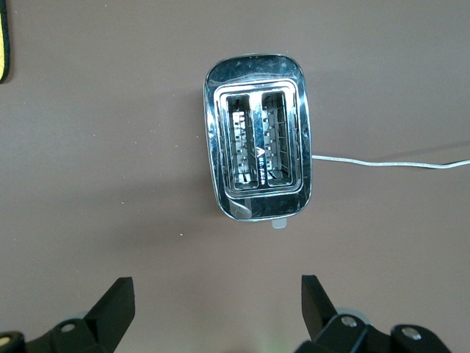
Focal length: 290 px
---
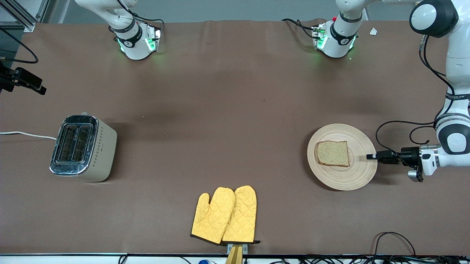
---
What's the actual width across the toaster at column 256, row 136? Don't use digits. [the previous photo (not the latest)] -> six inches
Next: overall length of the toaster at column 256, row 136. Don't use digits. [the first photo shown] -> ten inches
